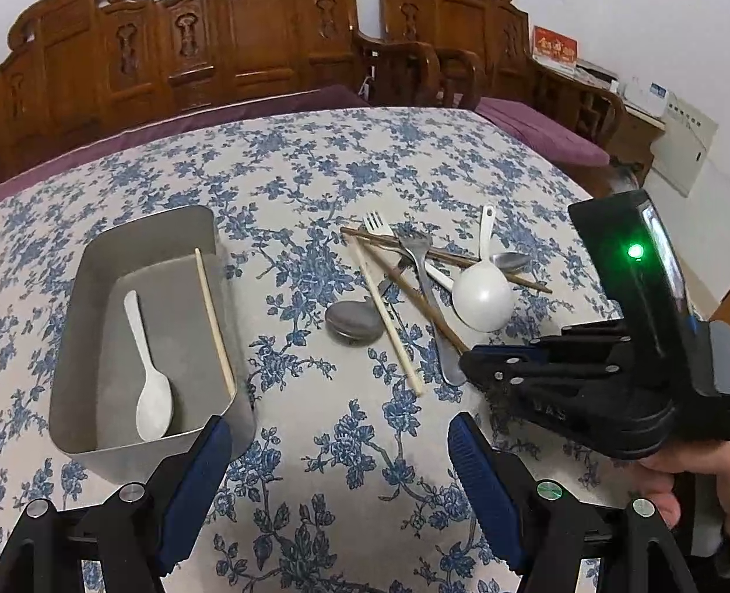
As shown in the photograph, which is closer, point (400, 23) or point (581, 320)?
point (581, 320)

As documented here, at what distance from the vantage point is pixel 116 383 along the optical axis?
212mm

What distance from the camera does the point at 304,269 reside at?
0.306m

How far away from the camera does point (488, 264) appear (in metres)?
0.297

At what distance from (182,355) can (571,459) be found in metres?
0.287

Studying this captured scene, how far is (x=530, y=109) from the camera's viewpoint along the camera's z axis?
122.7cm

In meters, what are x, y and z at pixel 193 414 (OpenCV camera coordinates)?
(-0.111, 0.076, 0.205)

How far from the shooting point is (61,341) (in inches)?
6.81

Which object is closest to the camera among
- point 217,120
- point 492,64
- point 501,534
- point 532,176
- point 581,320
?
point 501,534

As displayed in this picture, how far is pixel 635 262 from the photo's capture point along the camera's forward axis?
0.106 metres

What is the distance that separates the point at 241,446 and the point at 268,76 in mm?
1242

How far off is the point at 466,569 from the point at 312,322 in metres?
0.200

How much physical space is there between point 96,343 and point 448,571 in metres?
0.298

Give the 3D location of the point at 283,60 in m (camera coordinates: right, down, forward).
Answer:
(-0.265, -0.831, 1.035)

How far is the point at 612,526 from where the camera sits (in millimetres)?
59

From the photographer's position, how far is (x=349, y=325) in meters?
0.256

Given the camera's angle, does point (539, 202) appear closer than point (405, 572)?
No

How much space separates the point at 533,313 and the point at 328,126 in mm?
457

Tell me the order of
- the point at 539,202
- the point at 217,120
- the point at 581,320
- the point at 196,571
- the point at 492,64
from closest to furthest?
the point at 196,571
the point at 581,320
the point at 539,202
the point at 217,120
the point at 492,64

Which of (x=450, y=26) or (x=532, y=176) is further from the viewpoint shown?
(x=450, y=26)

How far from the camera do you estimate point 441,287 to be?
0.995 ft

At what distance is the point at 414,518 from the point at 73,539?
0.173 meters

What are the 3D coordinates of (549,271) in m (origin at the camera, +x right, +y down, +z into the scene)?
(0.190, -0.029, 0.334)
